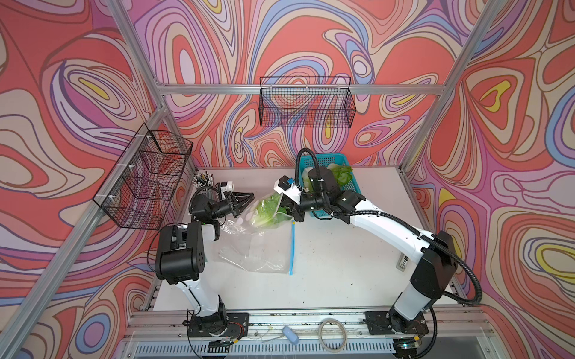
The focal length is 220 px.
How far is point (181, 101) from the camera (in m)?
0.960
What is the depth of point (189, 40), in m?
0.792
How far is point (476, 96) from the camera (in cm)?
78.5
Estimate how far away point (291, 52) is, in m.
0.839
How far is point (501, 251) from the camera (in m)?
0.693
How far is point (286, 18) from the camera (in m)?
0.753
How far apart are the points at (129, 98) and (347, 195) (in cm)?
81.6
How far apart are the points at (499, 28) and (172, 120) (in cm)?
126.0
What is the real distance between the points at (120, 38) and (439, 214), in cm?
140.4
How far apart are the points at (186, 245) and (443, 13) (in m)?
1.078
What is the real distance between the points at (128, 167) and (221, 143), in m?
0.492
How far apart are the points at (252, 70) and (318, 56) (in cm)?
26.4
